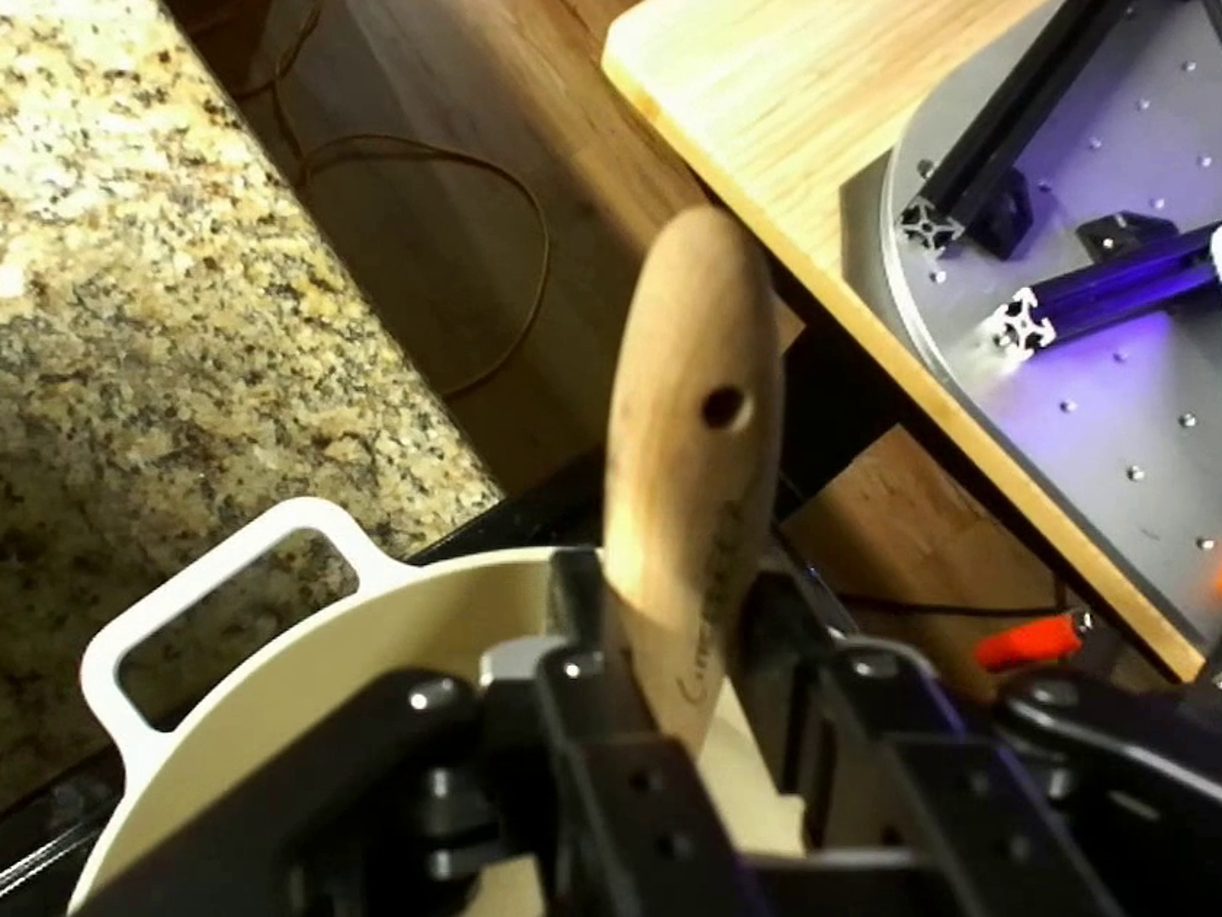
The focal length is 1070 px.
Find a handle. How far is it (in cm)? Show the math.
Pixel: (692, 430)
Edges: (606, 468), (774, 487)
Size in pixels = √((774 − 606)² + (487 − 468)²) = 169 px
Physical size ≈ 2.3 cm
Depth = focal length × physical size / size in pixels = 1070 × 2.3 / 169 = 14.6 cm
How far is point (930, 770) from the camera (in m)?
0.10
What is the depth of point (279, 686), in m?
0.27
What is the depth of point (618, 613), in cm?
14.7
